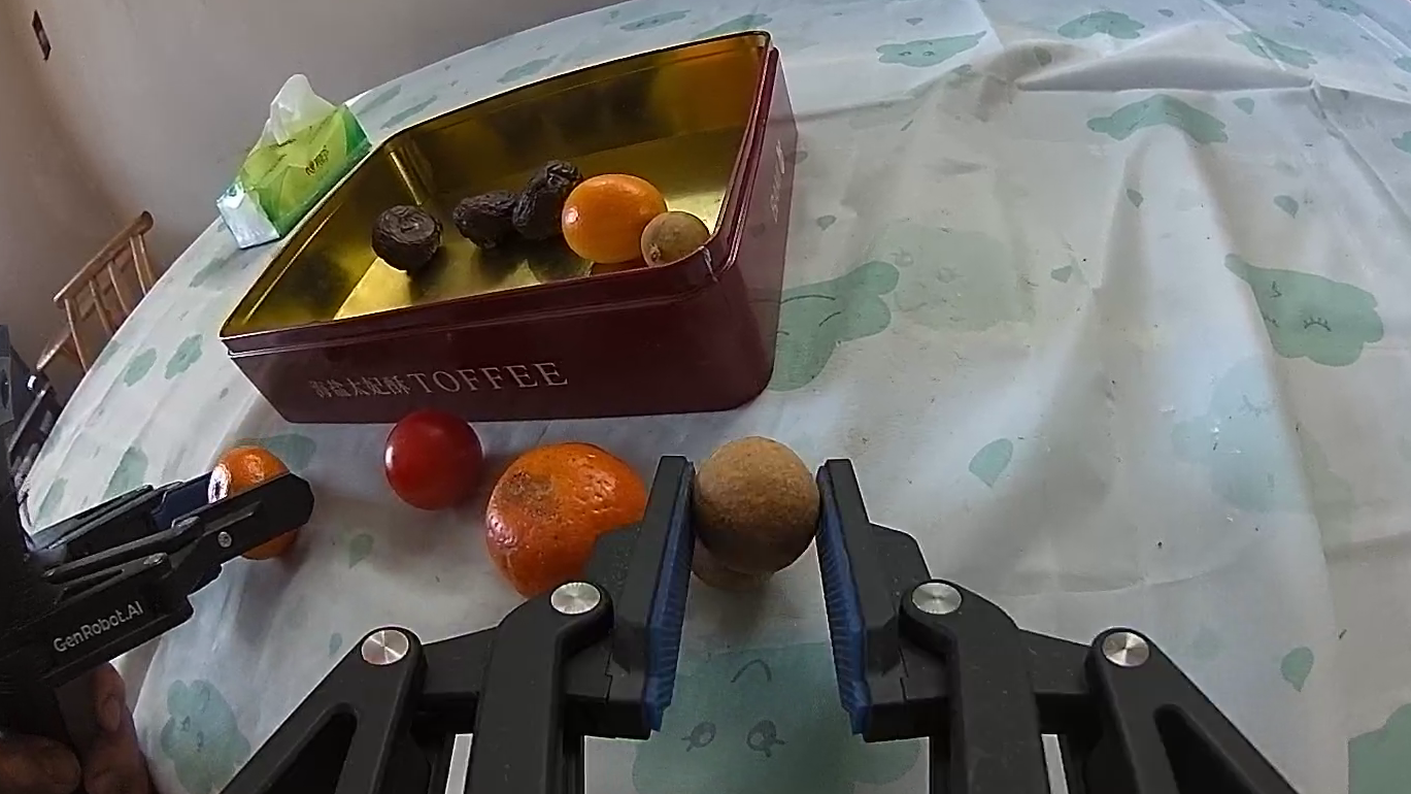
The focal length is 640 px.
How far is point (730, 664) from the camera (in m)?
0.123
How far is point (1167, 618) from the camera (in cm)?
10.1
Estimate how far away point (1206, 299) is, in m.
0.150
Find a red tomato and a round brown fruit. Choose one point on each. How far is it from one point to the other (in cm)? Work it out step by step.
Red tomato: at (436, 460), depth ≈ 16.2 cm
Round brown fruit: at (757, 501), depth ≈ 10.5 cm
Difference across the image ≈ 9.2 cm
Depth difference = 16.2 - 10.5 = 5.7 cm
Straight-line distance = √(difference across the image² + depth difference²) = √(9.2² + 5.7²) = 10.8 cm
